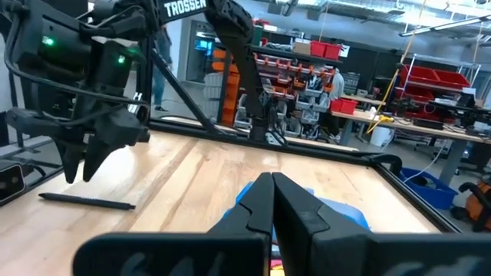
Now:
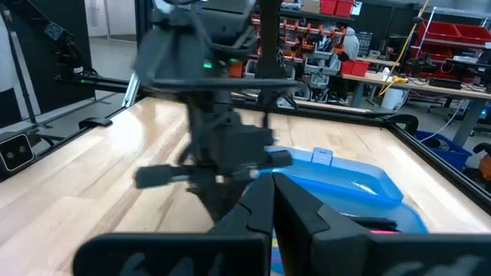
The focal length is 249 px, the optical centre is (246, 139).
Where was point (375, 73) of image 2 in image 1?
[363, 112]
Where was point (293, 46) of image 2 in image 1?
[285, 83]
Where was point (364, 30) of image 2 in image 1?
[352, 71]
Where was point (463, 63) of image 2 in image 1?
[444, 105]
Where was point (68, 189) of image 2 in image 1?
[57, 222]
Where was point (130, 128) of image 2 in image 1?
[122, 160]
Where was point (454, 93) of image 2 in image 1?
[437, 134]
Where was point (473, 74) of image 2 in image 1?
[454, 116]
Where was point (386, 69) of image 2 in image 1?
[373, 108]
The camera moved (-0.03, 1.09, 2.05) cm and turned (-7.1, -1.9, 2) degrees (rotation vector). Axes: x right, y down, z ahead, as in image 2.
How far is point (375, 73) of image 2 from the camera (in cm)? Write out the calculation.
In image 1: (363, 112)
Lens distortion: small
With the camera's turn undone = (363, 112) rotated by (7.1, 1.9, -2) degrees = (374, 75)
Disparity in y = 75 - 73 = 2 px, too small to triangulate
Estimated depth ≈ 245.8 cm
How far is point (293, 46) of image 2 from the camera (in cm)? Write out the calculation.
In image 1: (285, 83)
Lens distortion: small
With the camera's turn undone = (285, 83) rotated by (7.1, 1.9, -2) degrees = (293, 47)
Disparity in y = 47 - 46 = 1 px, too small to triangulate
Estimated depth ≈ 225.8 cm
